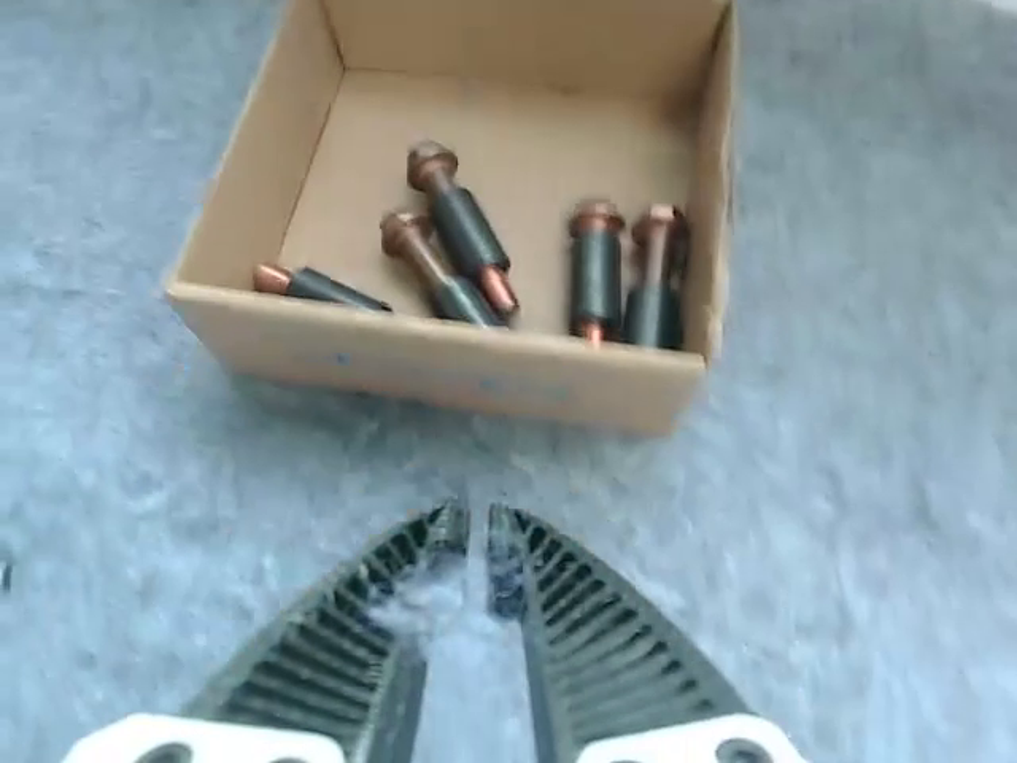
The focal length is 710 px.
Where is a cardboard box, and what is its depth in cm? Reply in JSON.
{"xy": [563, 102], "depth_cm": 28.5}
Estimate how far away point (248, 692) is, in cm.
8.2
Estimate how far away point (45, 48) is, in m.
0.31
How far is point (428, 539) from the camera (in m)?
0.11
